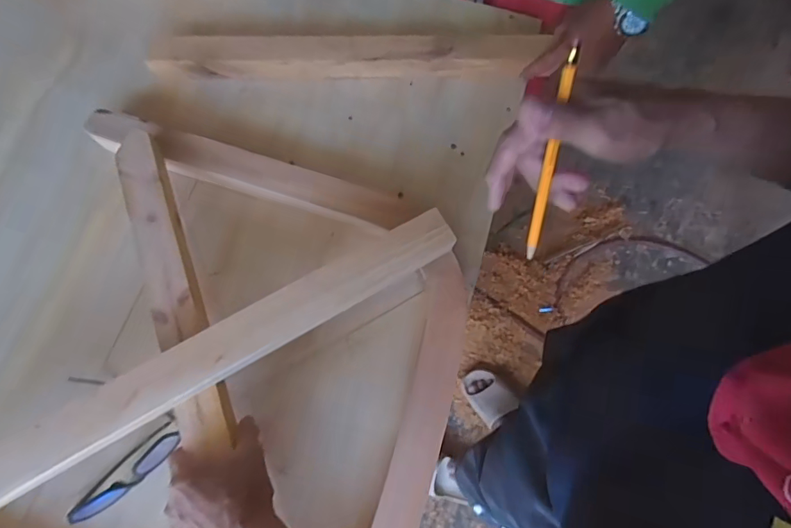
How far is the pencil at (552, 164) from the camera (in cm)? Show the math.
Edges: (574, 46), (528, 259)
Physical size across the line of sight ≈ 15.3 cm
Apparent size = sqrt((574 - 528)^2 + (259 - 46)^2) = 218 px
Focal length ≈ 460 px
Depth = focal length * physical size / apparent size = 460 * 15.3 / 218 = 32.3 cm
